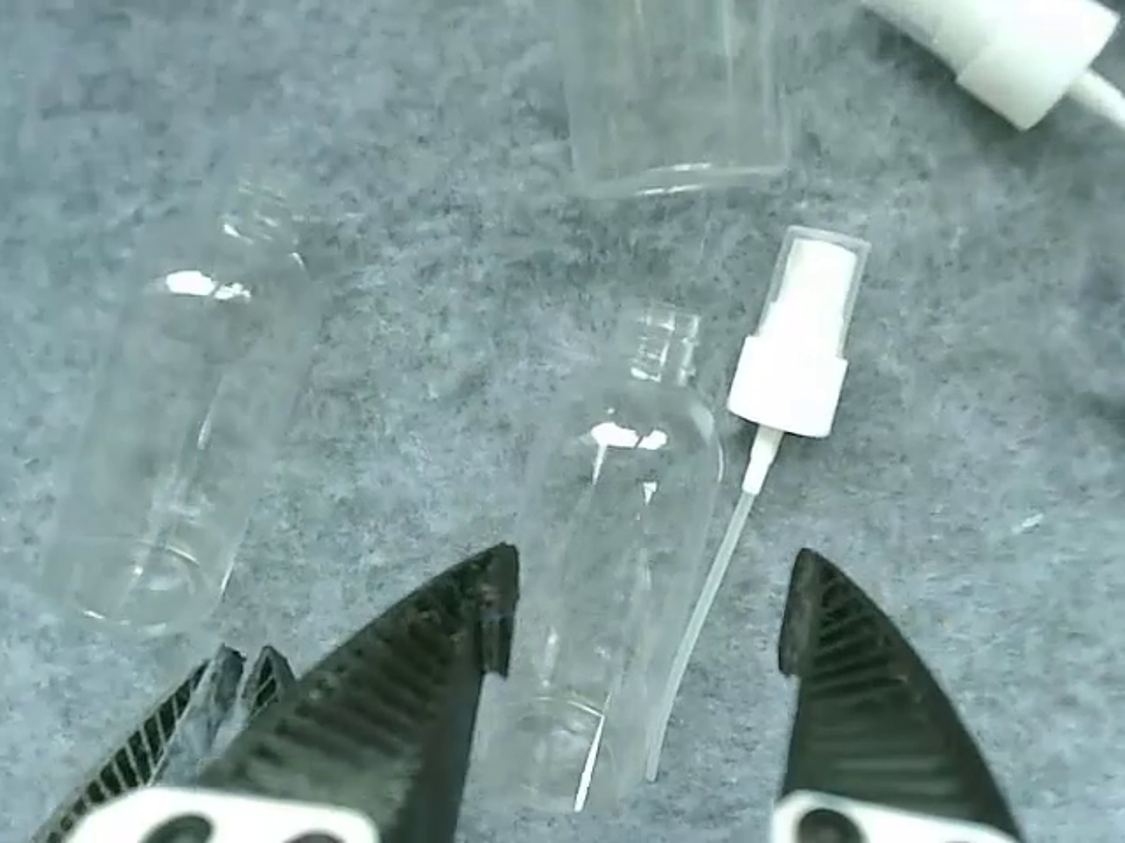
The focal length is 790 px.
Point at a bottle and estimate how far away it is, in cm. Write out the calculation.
Position in the image: (626, 455)
Edge pixels: (520, 542), (703, 574)
Span in pixels = √((703 - 520)² + (574 - 542)²) = 186 px
Real span ≈ 4.7 cm
Depth = focal length · real span / span in pixels = 790 · 4.7 / 186 = 20.0 cm
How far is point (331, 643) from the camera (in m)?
0.218
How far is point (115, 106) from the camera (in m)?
0.192
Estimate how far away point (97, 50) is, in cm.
19.0
